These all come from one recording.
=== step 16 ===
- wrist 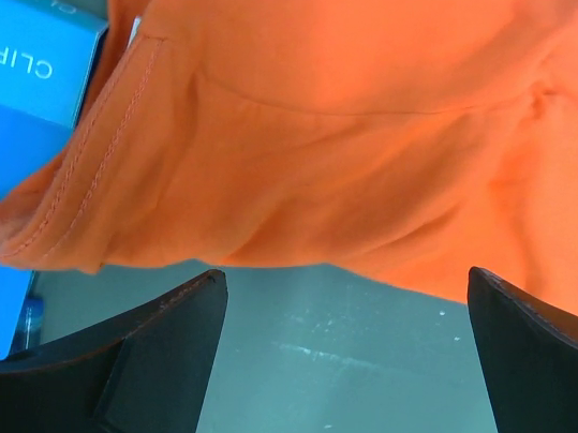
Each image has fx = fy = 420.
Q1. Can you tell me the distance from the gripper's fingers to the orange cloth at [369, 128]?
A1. Around 91 mm, I'd say.

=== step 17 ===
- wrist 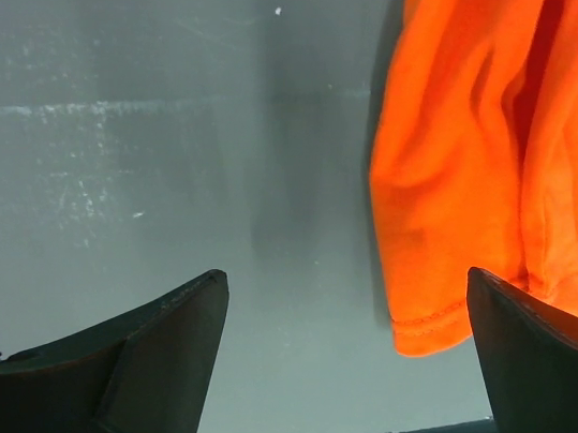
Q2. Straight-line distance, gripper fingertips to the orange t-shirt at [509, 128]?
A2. Around 84 mm, I'd say.

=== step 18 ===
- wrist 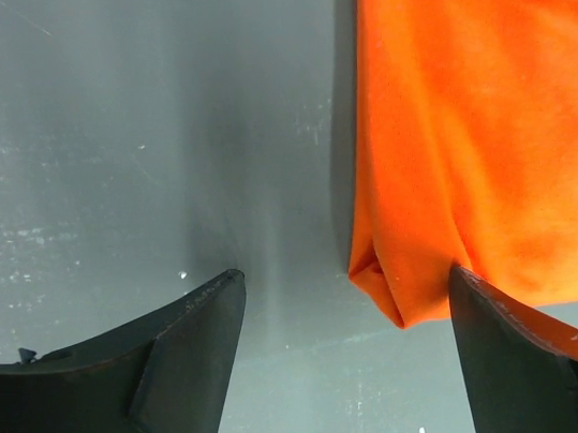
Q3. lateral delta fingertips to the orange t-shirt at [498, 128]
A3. 52 mm right, roughly.

